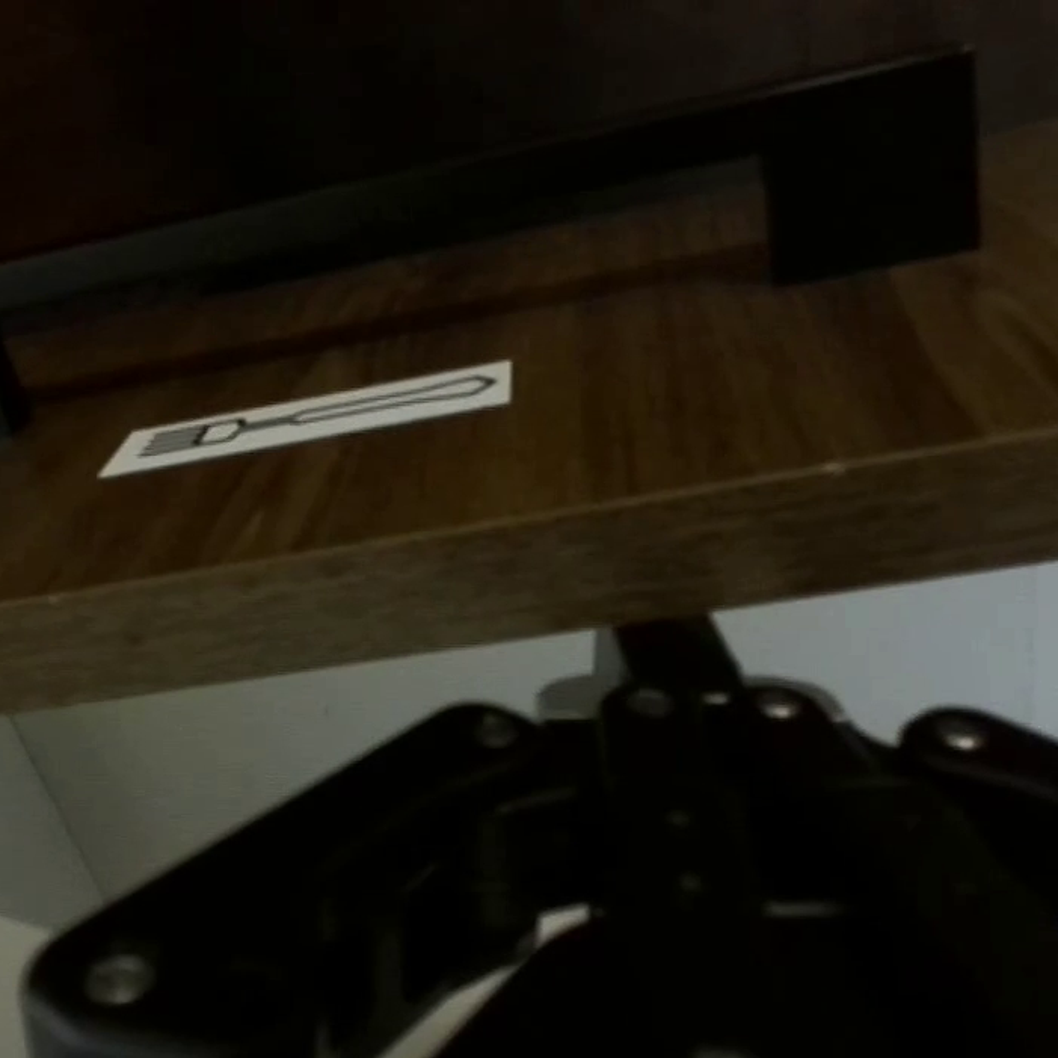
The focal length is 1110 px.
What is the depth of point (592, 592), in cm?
14.7
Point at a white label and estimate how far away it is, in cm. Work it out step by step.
Pixel: (308, 417)
Opposite edges: (109, 459), (512, 381)
Apparent size = √((512 - 109)² + (459 - 381)²) = 410 px
True size ≈ 7.3 cm
Distance from the camera = focal length · true size / apparent size = 1110 · 7.3 / 410 = 19.8 cm
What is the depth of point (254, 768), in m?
0.313
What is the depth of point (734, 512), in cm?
14.0
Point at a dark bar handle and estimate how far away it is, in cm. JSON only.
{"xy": [405, 206], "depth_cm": 19.8}
